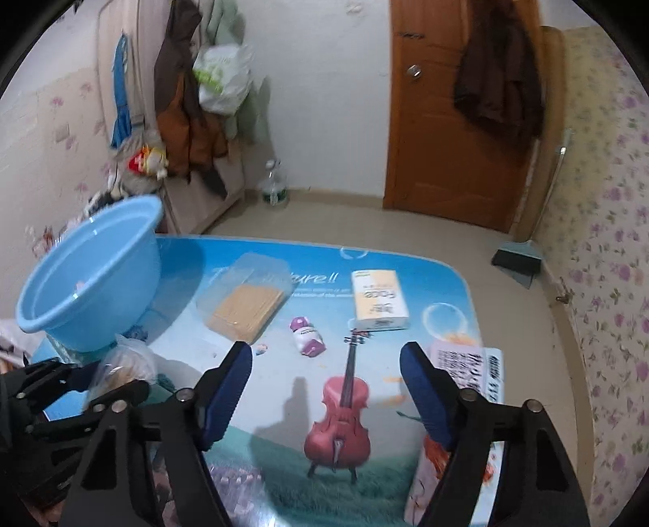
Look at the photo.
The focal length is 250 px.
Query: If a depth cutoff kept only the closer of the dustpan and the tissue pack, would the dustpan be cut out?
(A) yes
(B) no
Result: A
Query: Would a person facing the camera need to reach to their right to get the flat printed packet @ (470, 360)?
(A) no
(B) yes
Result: A
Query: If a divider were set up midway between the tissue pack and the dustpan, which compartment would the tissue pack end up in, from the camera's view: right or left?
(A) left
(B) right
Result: A
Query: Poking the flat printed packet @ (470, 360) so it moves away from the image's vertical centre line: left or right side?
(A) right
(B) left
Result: B
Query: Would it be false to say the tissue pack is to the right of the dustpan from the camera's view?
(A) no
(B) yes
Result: B
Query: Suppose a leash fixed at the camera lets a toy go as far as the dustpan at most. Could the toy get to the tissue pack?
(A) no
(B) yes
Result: B
